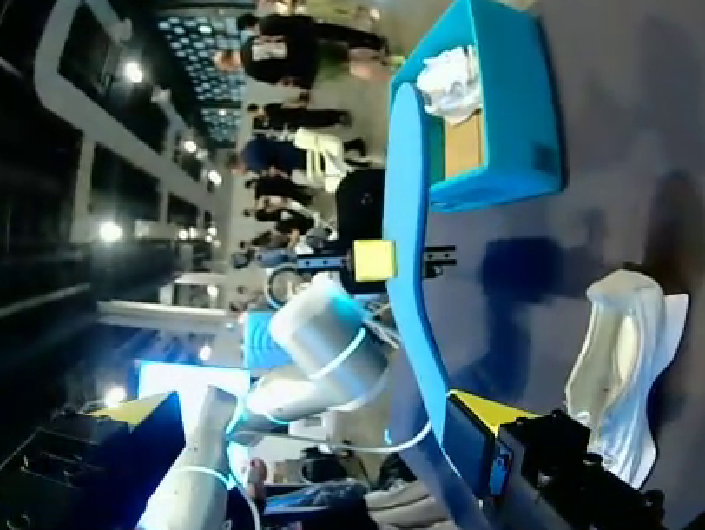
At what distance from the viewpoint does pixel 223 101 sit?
21.954 ft

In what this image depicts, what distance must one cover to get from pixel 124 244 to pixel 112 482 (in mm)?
7236

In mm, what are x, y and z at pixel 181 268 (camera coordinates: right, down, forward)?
(-3259, 69, 6460)

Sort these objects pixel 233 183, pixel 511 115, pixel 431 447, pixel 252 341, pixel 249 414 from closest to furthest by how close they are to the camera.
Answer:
pixel 511 115 → pixel 249 414 → pixel 431 447 → pixel 252 341 → pixel 233 183

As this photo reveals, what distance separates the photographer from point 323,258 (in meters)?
0.314

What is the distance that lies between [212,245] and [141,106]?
10.361ft

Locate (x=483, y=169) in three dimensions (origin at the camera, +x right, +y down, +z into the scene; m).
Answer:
(0.164, -0.117, 0.424)

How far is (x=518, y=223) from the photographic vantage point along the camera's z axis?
558 mm

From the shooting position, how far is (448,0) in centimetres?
214.2

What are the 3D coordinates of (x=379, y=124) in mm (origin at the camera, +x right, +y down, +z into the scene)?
(314, -1523, 3768)

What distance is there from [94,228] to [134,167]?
1.511 metres

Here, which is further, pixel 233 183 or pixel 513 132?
pixel 233 183

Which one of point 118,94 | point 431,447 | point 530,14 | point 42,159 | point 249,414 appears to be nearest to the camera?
point 530,14

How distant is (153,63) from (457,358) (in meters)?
7.636

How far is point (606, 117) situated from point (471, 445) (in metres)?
0.463

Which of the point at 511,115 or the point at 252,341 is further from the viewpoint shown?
the point at 252,341

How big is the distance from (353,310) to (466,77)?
1.408ft

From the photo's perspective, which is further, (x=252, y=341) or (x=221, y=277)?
(x=221, y=277)

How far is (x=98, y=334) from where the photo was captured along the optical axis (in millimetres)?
5156

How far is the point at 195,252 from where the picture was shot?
657.4cm

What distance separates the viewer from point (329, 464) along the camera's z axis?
3539 millimetres

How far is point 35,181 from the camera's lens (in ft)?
11.563

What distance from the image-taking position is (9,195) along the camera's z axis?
3.058m
